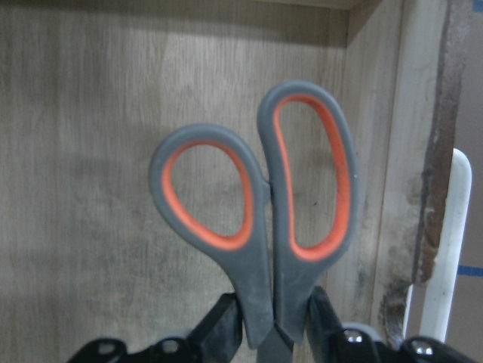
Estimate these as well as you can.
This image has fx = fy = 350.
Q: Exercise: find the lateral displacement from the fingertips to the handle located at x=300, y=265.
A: right: 10 millimetres
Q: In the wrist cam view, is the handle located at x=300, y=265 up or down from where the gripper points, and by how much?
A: up: 29 millimetres
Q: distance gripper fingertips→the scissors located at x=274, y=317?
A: approx. 22 millimetres
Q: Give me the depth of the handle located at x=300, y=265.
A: approx. 135 millimetres
